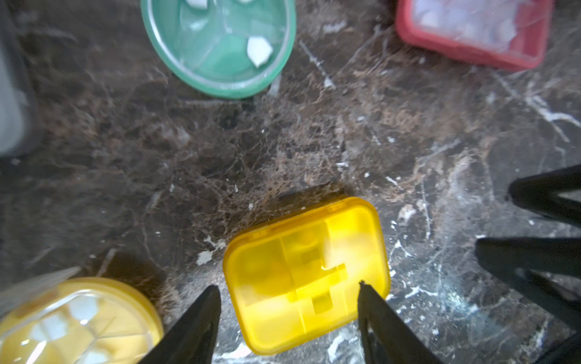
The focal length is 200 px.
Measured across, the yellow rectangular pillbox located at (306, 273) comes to 0.096m.
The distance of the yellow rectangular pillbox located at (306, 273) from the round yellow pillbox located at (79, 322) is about 0.127m.
